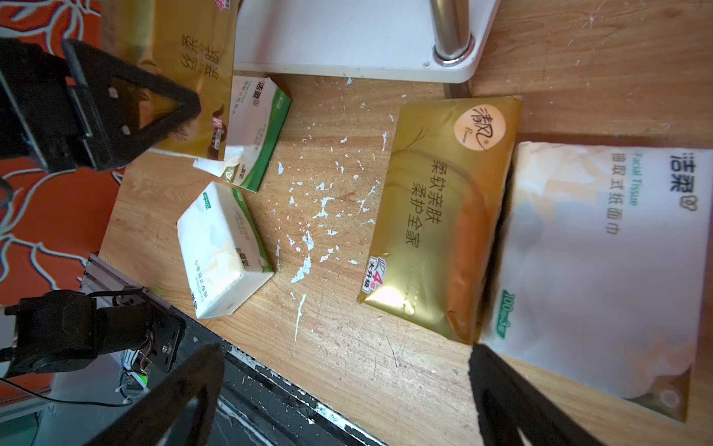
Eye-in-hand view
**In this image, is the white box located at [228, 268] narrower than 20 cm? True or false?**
True

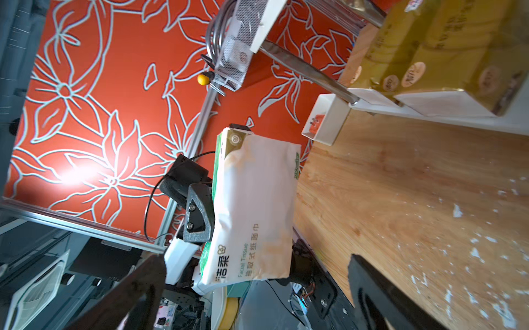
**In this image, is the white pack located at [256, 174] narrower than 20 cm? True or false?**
True

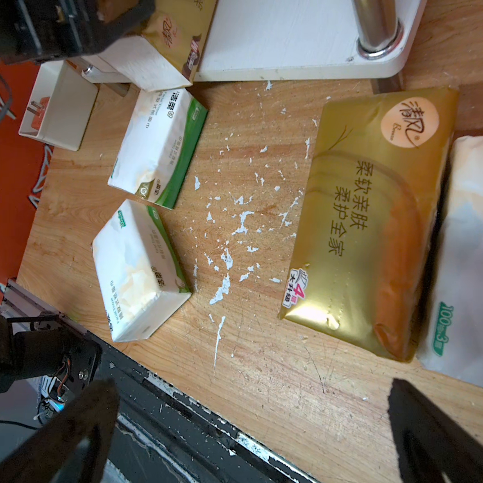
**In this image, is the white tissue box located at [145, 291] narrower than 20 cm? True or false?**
True

